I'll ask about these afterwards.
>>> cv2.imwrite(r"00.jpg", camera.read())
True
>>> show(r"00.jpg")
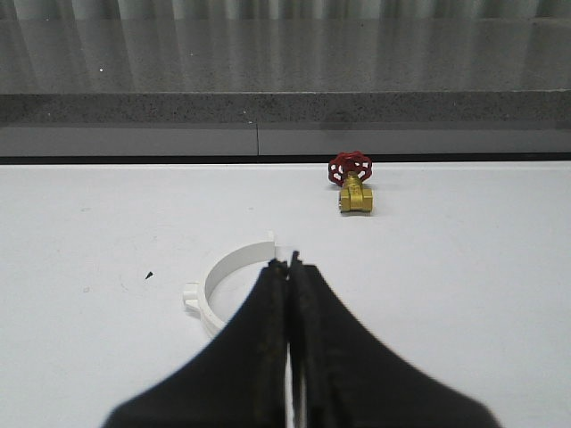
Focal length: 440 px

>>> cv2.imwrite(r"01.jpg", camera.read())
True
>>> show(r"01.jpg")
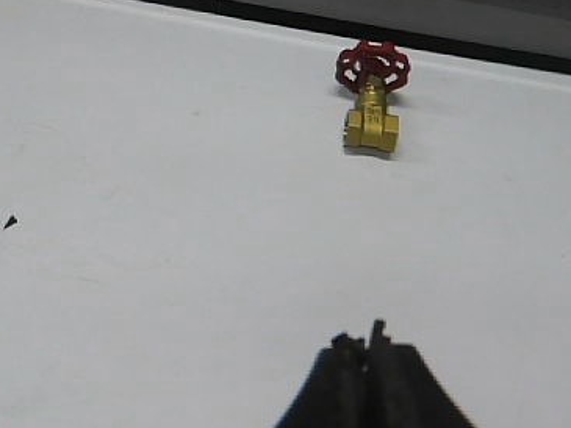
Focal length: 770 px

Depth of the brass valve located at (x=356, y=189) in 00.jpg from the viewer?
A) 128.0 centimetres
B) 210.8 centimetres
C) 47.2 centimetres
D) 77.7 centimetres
C
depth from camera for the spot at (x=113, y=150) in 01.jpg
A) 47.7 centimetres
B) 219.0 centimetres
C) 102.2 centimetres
A
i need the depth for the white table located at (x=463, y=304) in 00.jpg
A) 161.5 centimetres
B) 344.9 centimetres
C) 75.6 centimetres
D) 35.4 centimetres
D
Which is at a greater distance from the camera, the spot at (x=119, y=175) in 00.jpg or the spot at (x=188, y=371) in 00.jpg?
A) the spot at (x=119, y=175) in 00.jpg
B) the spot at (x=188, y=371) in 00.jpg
A
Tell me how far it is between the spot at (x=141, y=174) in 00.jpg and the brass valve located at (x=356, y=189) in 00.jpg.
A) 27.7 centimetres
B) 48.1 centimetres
A
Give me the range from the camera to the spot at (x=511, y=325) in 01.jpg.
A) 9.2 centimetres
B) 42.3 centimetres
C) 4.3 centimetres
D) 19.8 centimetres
B
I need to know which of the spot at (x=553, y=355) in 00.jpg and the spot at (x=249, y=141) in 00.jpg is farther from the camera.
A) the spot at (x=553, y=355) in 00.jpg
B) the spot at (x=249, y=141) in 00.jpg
B
